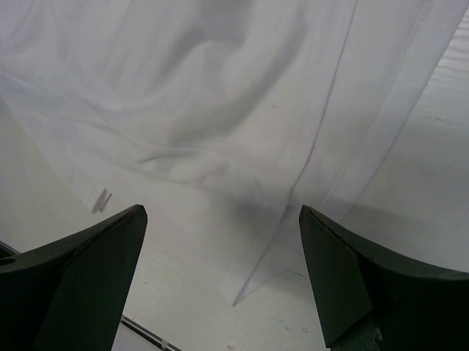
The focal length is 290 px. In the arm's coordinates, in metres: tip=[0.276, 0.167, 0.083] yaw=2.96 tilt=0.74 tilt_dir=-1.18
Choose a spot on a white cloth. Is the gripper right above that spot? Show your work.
White cloth: pixel (193, 107)
Where the gripper would land: (267, 179)
Error right in the image: about -0.061 m
Error up in the image: about 0.049 m
Image right, in the arm's axes = (cos(yaw), sin(yaw)) = (cos(2.96), sin(2.96)) = (-0.984, 0.181)
Image up, in the arm's axes = (-sin(yaw), cos(yaw)) = (-0.181, -0.984)
Move = error right * image right + error up * image up = -0.061 * (-0.984, 0.181) + 0.049 * (-0.181, -0.984) = (0.051, -0.059) m
New position = tip + move = (0.276, 0.167) + (0.051, -0.059) = (0.327, 0.108) m
Distance to move = sqrt(0.051^2 + (-0.059)^2) = 0.078 m
Lined up (within 0.02 m)? 0.078 >= 0.02, so no
